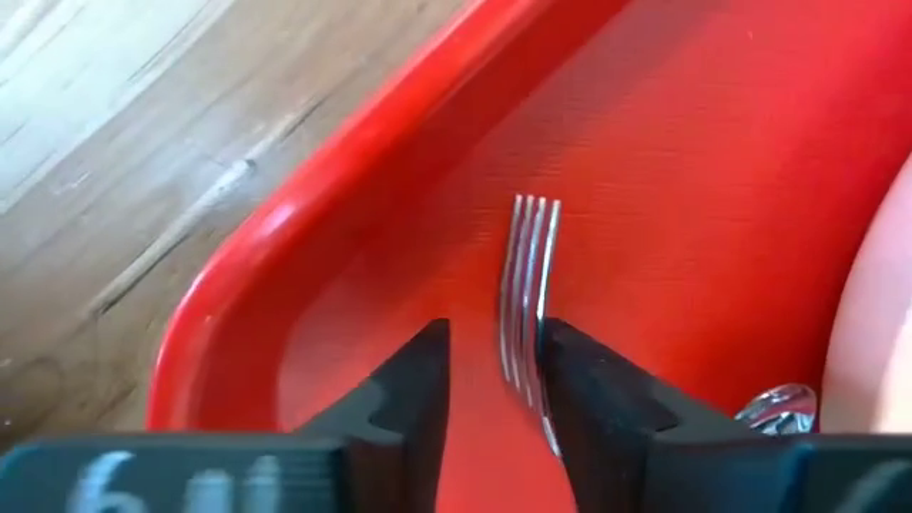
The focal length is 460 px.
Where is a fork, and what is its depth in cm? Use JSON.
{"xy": [533, 234], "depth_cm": 10.9}
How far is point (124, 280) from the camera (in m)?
0.11
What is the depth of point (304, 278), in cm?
10.2
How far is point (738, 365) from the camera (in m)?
0.12
